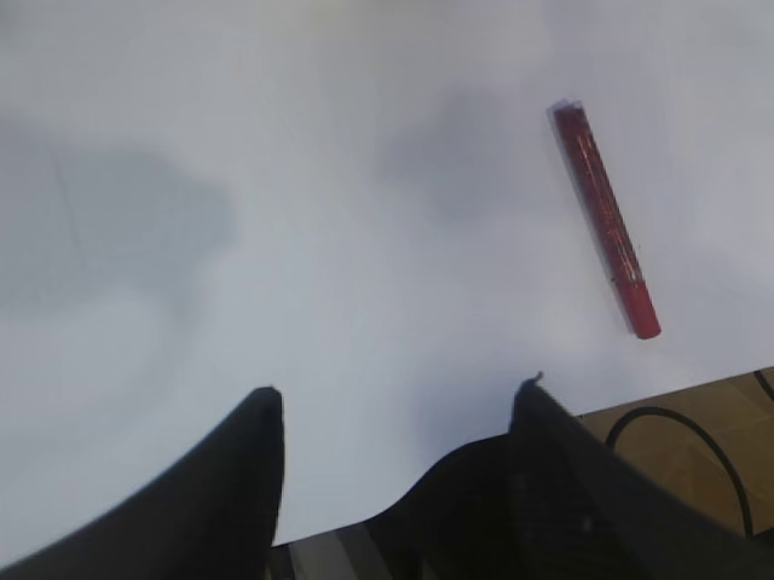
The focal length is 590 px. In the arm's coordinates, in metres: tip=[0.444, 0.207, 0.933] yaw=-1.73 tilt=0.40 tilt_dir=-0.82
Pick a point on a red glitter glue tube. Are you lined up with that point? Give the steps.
Red glitter glue tube: pixel (571, 120)
Spot straight below the gripper: (305, 318)
Gap right in the picture ~ 0.138 m
Gap up in the picture ~ 0.099 m
Picture right, in the arm's axes = (cos(yaw), sin(yaw)) = (cos(-1.73), sin(-1.73)) = (-0.159, -0.987)
Picture up, in the arm's axes = (-sin(yaw), cos(yaw)) = (0.987, -0.159)
Move = gap right * picture right + gap up * picture up = 0.138 * (-0.159, -0.987) + 0.099 * (0.987, -0.159) = (0.076, -0.152) m
New position = tip + move = (0.444, 0.207) + (0.076, -0.152) = (0.520, 0.055) m
Length of the move = sqrt(0.076**2 + (-0.152)**2) = 0.170 m
Lined up (within 0.02 m)? 0.170 >= 0.02, so no
